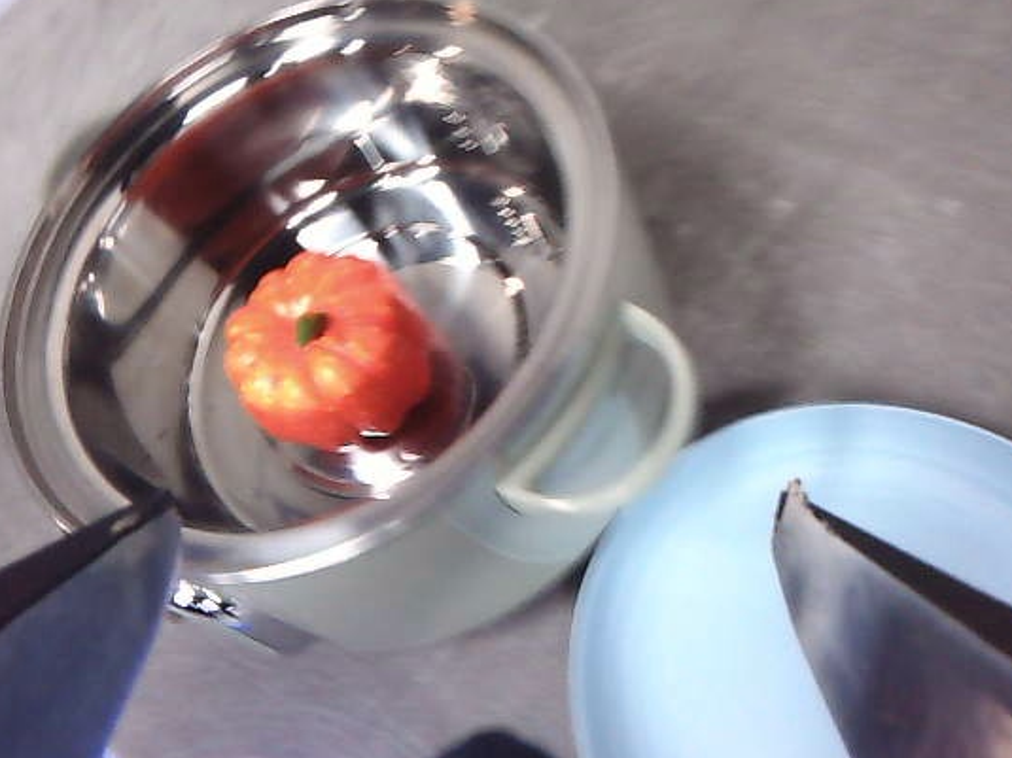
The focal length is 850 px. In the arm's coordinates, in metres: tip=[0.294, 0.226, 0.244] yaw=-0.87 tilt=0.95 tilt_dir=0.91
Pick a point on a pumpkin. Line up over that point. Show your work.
Pumpkin: at (328, 348)
Going straight down, the gripper lands at: (635, 723)
Gap right in the picture ≈ -0.092 m
Gap up in the picture ≈ 0.117 m
Picture right, in the arm's axes = (cos(yaw), sin(yaw)) = (cos(-0.87), sin(-0.87)) = (0.645, -0.764)
Picture up, in the arm's axes = (-sin(yaw), cos(yaw)) = (0.764, 0.645)
Move = gap right * picture right + gap up * picture up = -0.092 * (0.645, -0.764) + 0.117 * (0.764, 0.645) = (0.030, 0.146) m
Goal = tip + move = (0.294, 0.226) + (0.030, 0.146) = (0.324, 0.372) m
Length of the move = sqrt(0.030^2 + 0.146^2) = 0.149 m
Lined up to begin with (within 0.02 m)? 0.149 >= 0.02, so no
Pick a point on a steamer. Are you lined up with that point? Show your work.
Steamer: at (428, 505)
Going straight down, the gripper lands at: (635, 723)
Gap right in the picture ≈ -0.040 m
Gap up in the picture ≈ 0.040 m
Picture right, in the arm's axes = (cos(yaw), sin(yaw)) = (cos(-0.87), sin(-0.87)) = (0.645, -0.764)
Picture up, in the arm's axes = (-sin(yaw), cos(yaw)) = (0.764, 0.645)
Move = gap right * picture right + gap up * picture up = -0.040 * (0.645, -0.764) + 0.040 * (0.764, 0.645) = (0.005, 0.056) m
Goal = tip + move = (0.294, 0.226) + (0.005, 0.056) = (0.299, 0.282) m
Length of the move = sqrt(0.005^2 + 0.056^2) = 0.056 m
Lined up (within 0.02 m)? 0.056 >= 0.02, so no
